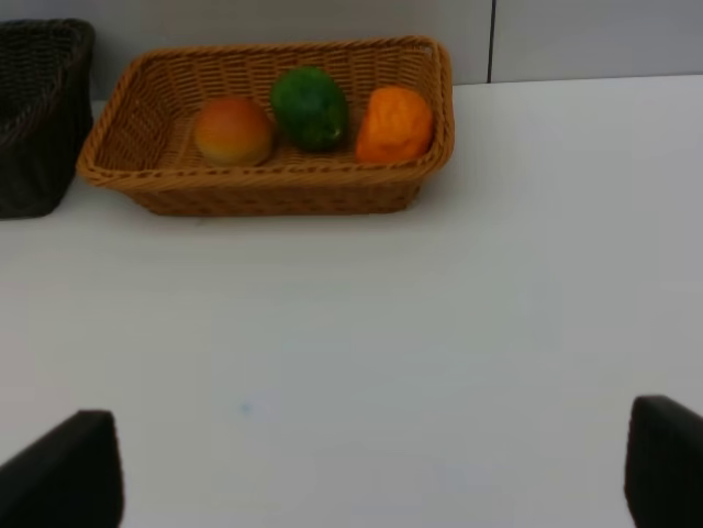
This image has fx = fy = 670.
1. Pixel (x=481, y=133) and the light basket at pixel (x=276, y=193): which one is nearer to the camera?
The light basket at pixel (x=276, y=193), it seems.
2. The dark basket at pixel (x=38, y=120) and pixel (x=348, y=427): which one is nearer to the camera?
Pixel (x=348, y=427), it seems.
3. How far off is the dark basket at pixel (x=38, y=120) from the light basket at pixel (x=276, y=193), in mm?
About 201 millimetres, straight-line.
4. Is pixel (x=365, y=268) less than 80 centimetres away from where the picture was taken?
Yes.
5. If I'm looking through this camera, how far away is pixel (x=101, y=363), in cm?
Approximately 48.9 centimetres.
